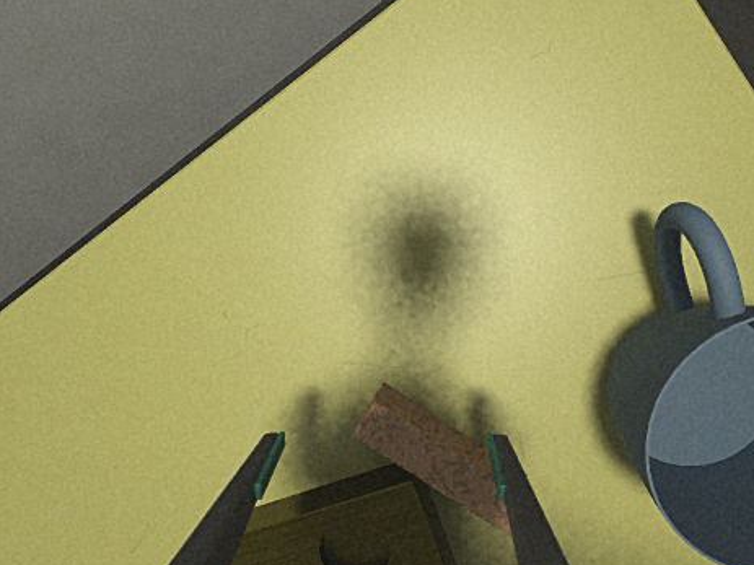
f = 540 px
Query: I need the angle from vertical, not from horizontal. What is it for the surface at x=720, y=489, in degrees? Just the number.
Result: 8
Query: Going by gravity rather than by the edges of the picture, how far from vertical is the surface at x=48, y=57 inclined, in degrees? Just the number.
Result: 0
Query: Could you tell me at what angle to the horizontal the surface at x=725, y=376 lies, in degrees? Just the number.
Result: 0
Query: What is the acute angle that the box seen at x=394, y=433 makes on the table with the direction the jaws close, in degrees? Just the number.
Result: 33
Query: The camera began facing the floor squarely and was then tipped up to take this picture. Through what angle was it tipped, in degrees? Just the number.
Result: 9
